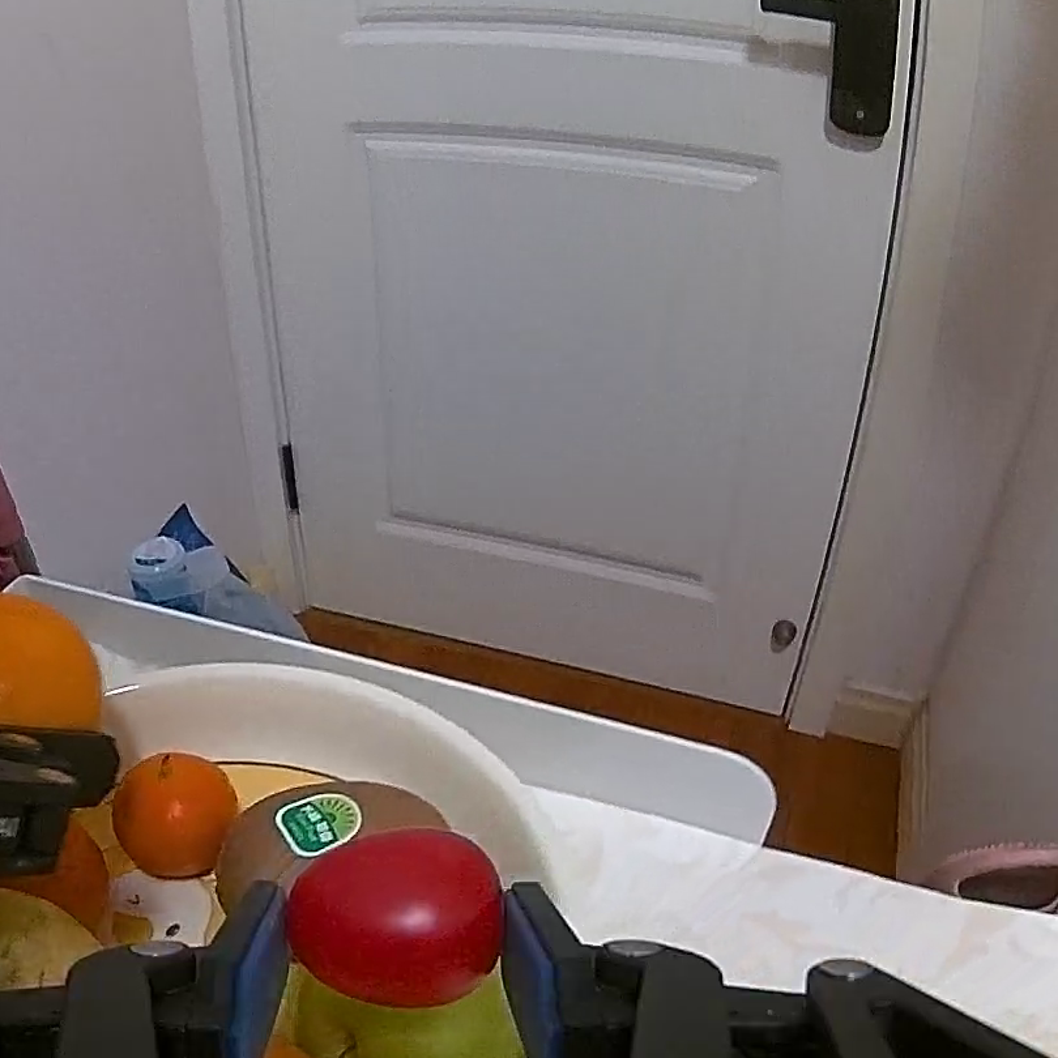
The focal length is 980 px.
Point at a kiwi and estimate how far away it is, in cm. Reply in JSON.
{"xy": [325, 817], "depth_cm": 25.0}
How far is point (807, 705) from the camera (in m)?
1.306
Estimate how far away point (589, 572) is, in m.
1.325
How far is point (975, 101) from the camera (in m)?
0.723
